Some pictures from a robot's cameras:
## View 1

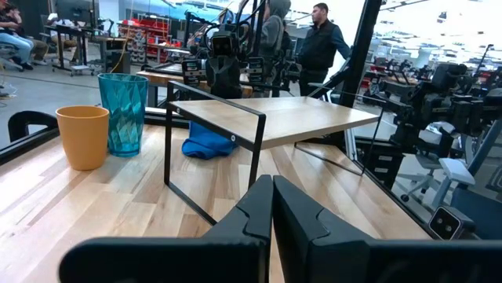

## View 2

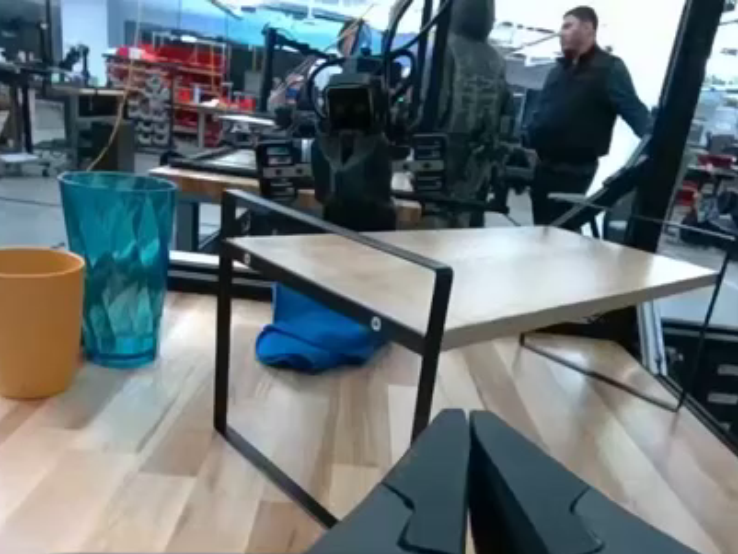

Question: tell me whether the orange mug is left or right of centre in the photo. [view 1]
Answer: left

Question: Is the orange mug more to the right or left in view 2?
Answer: left

